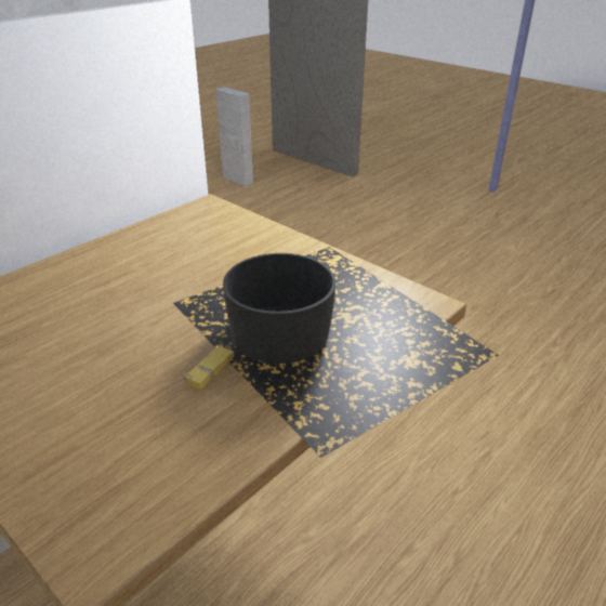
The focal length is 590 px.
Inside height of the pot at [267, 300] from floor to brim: 9.4 centimetres
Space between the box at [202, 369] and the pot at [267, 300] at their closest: 1.4 centimetres
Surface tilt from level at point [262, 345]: 84 degrees
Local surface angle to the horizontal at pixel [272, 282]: 85 degrees
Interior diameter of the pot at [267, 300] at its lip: 15.7 centimetres
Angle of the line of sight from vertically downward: 56 degrees
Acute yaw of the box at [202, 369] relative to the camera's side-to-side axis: 61 degrees
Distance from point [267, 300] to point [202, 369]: 19.0 centimetres
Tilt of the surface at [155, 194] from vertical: 0 degrees
